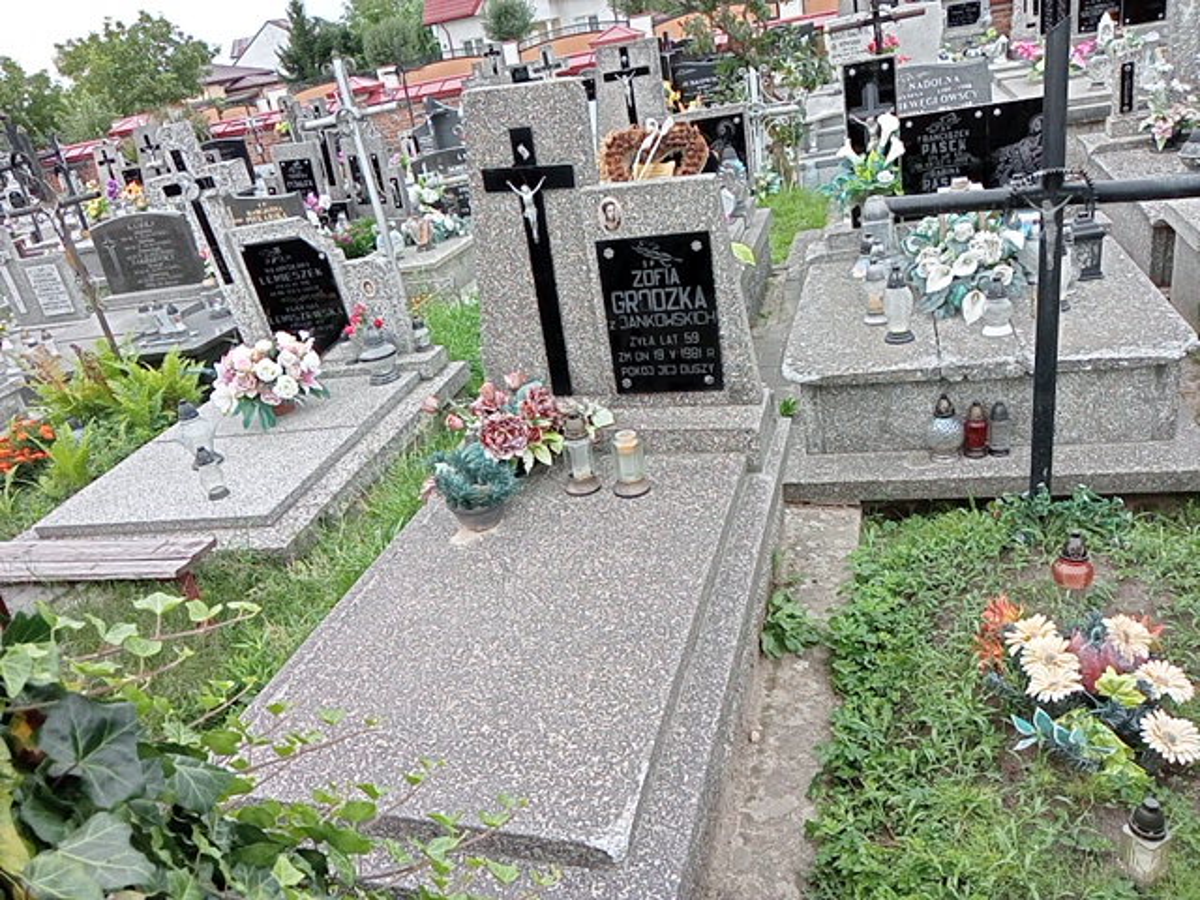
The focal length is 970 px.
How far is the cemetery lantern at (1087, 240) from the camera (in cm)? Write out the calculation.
Endpoints: (1089, 207), (1089, 281)
Physical span ≈ 25.3 cm
Apparent span = 281 - 207 = 74 px
Distance = focal length * physical span / apparent span = 970 * 25.3 / 74 = 331.6 cm
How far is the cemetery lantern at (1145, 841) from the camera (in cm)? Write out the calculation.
Endpoints: (1145, 798), (1145, 886)
Physical span ≈ 15.1 cm
Apparent span = 886 - 798 = 88 px
Distance = focal length * physical span / apparent span = 970 * 15.1 / 88 = 166.4 cm
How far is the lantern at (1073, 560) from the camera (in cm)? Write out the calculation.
Endpoints: (1074, 530), (1073, 591)
Physical span ≈ 15.3 cm
Apparent span = sqrt((1074 - 1073)^2 + (591 - 530)^2) = 61 px
Distance = focal length * physical span / apparent span = 970 * 15.3 / 61 = 243.3 cm
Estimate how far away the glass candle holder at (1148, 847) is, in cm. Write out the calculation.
Endpoints: (1145, 798), (1145, 886)
Physical span ≈ 15.1 cm
Apparent span = 886 - 798 = 88 px
Distance = focal length * physical span / apparent span = 970 * 15.1 / 88 = 166.4 cm
